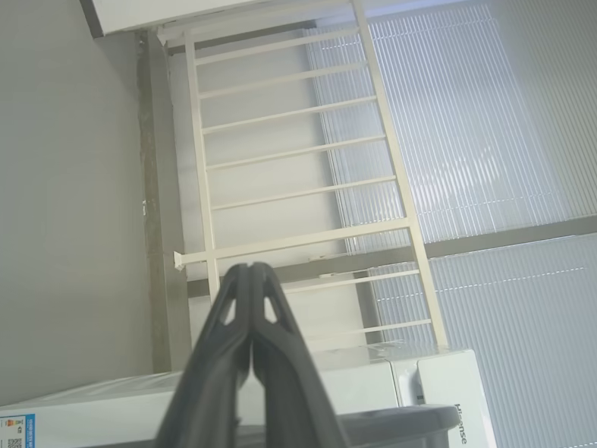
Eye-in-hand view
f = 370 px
Input: Do you think point (381,137) or point (74,440) is closer to the camera? Reply in plain English.
Output: In the comparison between point (381,137) and point (74,440), the closer to the camera is point (74,440).
